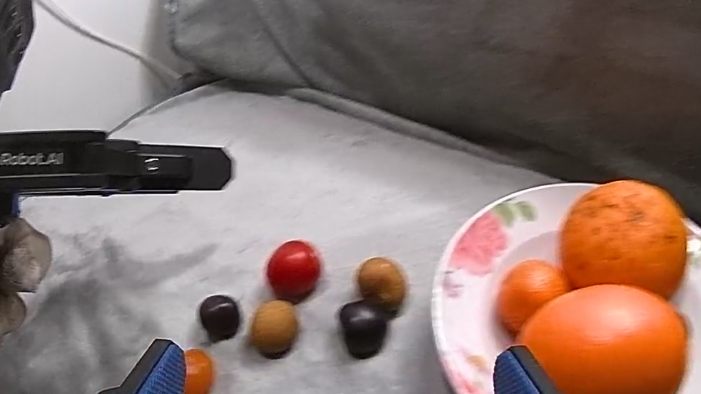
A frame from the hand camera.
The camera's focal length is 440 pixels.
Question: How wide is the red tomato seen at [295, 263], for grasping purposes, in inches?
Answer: about 1.2 in

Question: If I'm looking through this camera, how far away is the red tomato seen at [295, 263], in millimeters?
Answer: about 239 mm

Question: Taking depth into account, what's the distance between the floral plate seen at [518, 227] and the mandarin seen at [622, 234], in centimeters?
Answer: about 6.9 cm

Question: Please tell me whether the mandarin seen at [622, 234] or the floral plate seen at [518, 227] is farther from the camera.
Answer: the floral plate

